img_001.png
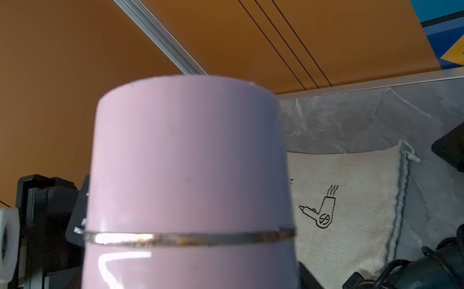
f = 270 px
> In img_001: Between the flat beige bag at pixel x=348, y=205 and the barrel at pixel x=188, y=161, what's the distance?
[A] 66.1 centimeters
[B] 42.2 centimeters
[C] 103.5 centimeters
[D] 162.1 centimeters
B
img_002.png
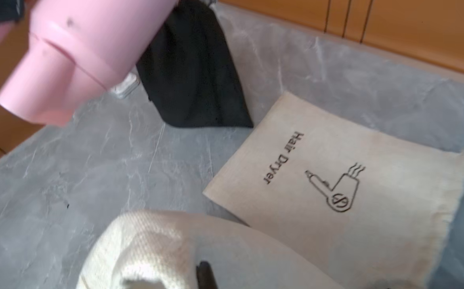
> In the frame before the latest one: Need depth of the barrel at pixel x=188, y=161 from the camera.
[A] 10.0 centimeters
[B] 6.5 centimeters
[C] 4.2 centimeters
B
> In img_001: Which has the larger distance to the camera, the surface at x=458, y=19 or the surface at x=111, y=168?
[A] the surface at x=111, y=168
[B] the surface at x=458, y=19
B
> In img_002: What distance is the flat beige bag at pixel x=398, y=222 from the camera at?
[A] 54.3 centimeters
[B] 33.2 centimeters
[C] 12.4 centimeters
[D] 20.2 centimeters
B
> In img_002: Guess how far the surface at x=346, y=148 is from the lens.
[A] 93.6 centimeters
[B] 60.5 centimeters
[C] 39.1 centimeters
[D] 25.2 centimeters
C
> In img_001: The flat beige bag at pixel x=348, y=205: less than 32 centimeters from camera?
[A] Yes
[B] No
B
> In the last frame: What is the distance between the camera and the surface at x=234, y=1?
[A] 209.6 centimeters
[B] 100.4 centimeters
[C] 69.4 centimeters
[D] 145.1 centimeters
C
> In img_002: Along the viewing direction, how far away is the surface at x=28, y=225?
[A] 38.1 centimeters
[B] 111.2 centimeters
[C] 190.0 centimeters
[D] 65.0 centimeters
A
